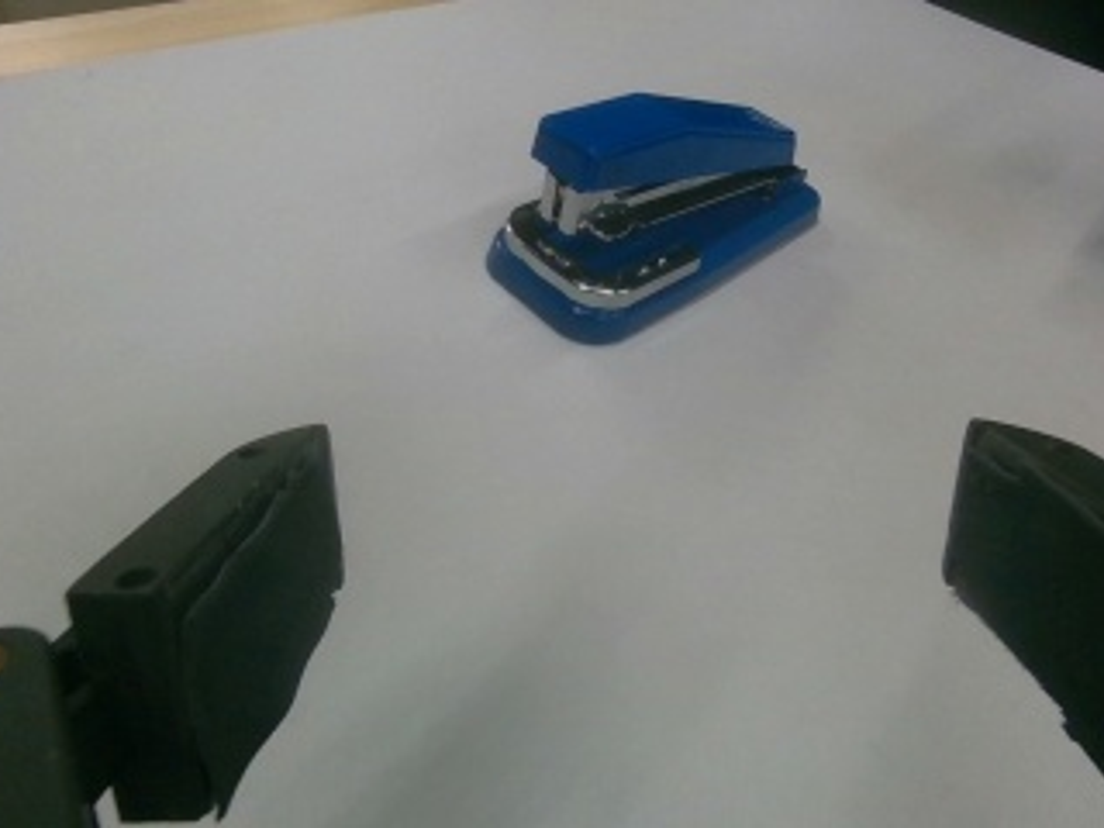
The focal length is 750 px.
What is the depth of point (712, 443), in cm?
21.0
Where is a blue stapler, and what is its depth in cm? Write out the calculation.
Pixel: (677, 194)
Opposite edges: (589, 108), (695, 294)
Span in pixels = sqrt((695 - 589)^2 + (294 - 108)^2) = 214 px
True span ≈ 6.7 cm
Distance from the camera = focal length * true span / span in pixels = 750 * 6.7 / 214 = 23.5 cm
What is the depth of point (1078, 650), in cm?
7.3
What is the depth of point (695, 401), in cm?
21.9
